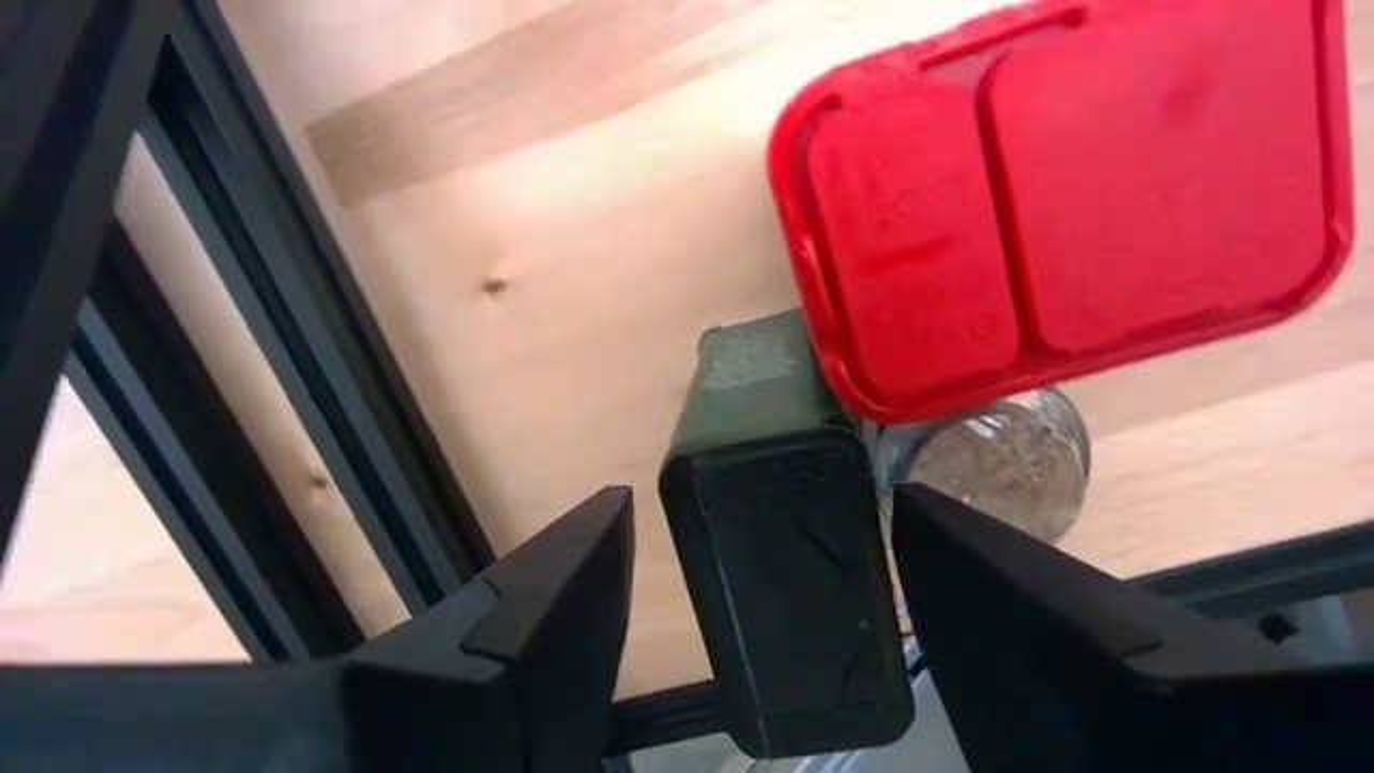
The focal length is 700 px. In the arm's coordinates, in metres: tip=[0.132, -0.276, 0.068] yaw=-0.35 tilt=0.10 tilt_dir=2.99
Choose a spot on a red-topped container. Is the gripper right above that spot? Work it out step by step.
Red-topped container: at (1061, 172)
Where the gripper would land: (757, 514)
Gap right in the picture ≈ 0.037 m
Gap up in the picture ≈ 0.052 m
Picture right, in the arm's axes = (cos(yaw), sin(yaw)) = (cos(-0.35), sin(-0.35)) = (0.939, -0.343)
Picture up, in the arm's axes = (-sin(yaw), cos(yaw)) = (0.343, 0.939)
Move = gap right × picture right + gap up × picture up = 0.037 × (0.939, -0.343) + 0.052 × (0.343, 0.939) = (0.053, 0.036) m
Target = tip + move = (0.132, -0.276) + (0.053, 0.036) = (0.185, -0.240) m
Length of the move = √(0.053² + 0.036²) = 0.064 m
Lined up (within 0.02 m)? 0.064 ≥ 0.02, so no
